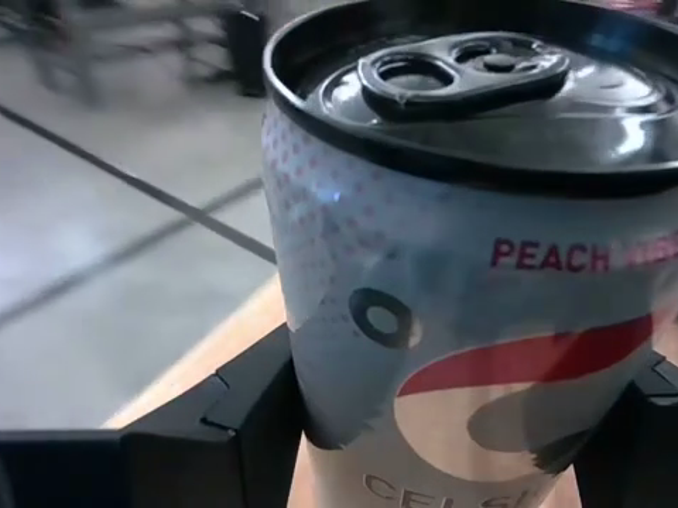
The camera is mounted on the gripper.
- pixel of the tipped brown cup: No tipped brown cup in this image
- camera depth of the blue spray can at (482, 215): Not found
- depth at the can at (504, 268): 4.6 centimetres
